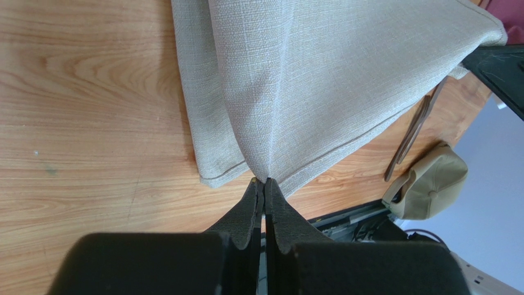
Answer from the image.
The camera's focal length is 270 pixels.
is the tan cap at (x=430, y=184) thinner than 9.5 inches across Yep.
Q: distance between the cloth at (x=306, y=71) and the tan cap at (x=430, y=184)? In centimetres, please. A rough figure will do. 51
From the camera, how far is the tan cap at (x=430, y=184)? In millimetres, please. 558
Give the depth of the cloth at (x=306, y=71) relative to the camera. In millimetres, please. 188
